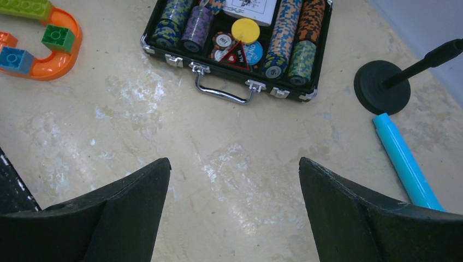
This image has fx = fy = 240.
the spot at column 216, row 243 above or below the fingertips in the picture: Below.
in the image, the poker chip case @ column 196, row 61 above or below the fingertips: Above.
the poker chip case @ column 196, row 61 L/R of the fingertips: Left.
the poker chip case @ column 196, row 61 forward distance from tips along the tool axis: 26 cm.
